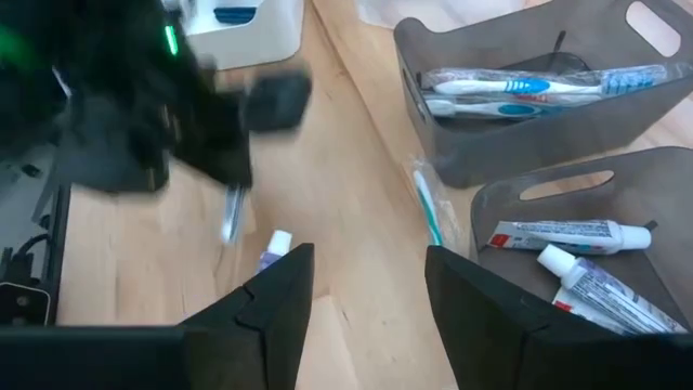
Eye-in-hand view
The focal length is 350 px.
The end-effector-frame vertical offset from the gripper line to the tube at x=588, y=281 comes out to 73 millimeters down.
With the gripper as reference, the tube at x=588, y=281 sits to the right.
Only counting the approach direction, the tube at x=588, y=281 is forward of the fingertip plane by 95 millimeters.
